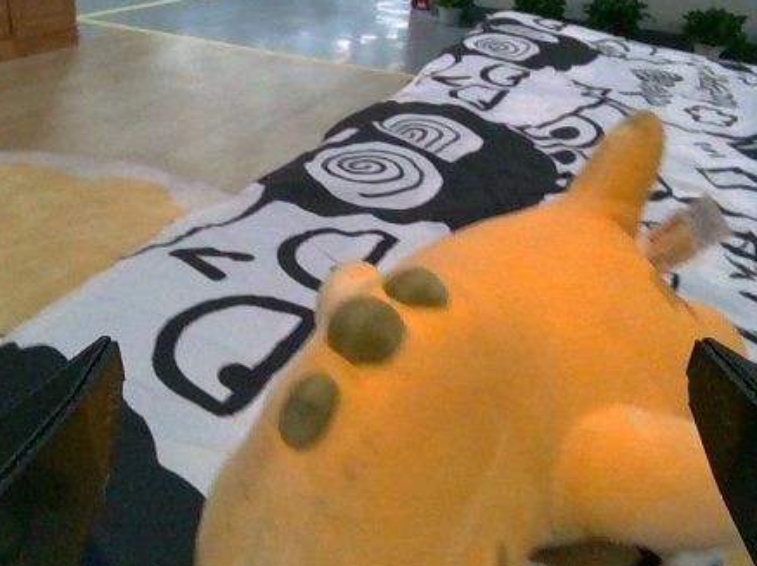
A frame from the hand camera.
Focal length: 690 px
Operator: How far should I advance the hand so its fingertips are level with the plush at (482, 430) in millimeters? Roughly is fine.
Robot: 66 mm
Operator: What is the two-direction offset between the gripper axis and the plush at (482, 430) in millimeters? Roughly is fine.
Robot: 33 mm to the right / 86 mm down
